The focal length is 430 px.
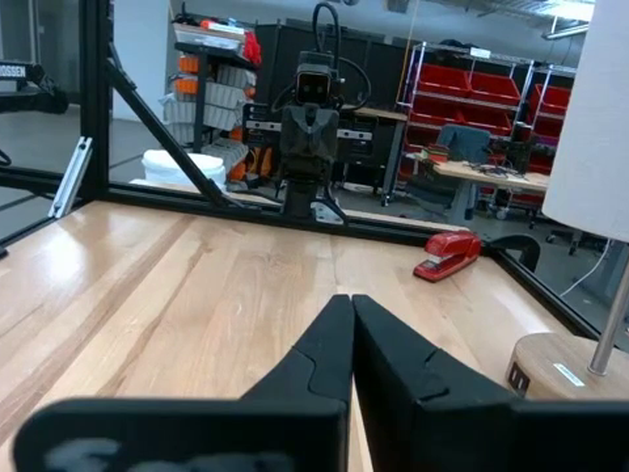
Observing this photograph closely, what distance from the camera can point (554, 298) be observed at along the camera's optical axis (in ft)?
1.970

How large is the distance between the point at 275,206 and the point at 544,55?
4706mm

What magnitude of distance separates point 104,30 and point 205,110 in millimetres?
1985

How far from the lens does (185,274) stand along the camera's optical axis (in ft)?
1.715

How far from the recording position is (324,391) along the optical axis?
6.0cm

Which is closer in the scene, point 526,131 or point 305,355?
point 305,355

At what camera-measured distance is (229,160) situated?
272.3 centimetres

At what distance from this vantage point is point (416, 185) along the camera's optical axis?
3.460 m

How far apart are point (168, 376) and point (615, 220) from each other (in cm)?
35.9

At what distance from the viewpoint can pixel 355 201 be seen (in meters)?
3.787

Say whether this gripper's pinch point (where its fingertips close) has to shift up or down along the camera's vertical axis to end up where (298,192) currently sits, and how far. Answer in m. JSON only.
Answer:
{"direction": "up", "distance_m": 0.096}

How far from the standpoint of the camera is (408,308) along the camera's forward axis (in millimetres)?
533

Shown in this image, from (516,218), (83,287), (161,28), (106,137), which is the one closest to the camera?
(83,287)

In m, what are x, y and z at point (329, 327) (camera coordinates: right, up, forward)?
(0.003, -0.018, 0.085)

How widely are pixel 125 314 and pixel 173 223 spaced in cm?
28.7

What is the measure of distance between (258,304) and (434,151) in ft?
9.123

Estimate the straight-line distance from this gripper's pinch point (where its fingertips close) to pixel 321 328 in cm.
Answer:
2.6

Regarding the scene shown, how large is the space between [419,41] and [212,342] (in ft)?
14.954

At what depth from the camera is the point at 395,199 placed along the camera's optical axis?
3867mm

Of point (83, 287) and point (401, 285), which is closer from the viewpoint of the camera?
point (83, 287)

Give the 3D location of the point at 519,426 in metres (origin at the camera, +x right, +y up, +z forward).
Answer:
(0.017, -0.016, 0.036)

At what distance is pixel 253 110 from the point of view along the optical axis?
58.5 cm

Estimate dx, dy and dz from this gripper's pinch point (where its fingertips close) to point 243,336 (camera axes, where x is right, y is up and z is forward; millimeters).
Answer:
(-80, -80, 310)

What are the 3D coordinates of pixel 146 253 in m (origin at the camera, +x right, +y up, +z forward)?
(-0.224, -0.024, 0.562)

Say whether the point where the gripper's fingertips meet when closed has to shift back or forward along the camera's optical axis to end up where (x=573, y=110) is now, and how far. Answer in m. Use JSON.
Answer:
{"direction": "forward", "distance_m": 0.233}

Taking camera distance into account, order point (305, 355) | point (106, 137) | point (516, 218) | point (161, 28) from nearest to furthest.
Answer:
point (305, 355), point (106, 137), point (516, 218), point (161, 28)

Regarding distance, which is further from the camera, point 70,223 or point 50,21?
point 50,21
